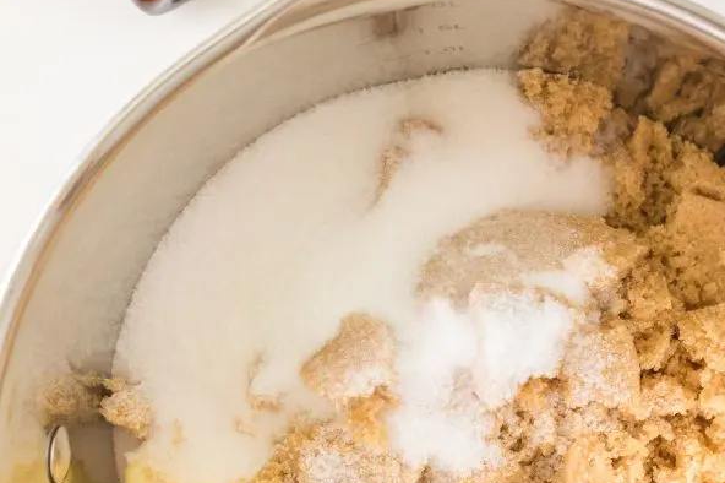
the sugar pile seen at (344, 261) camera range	37.1 centimeters.
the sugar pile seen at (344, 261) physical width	10.9 centimeters.
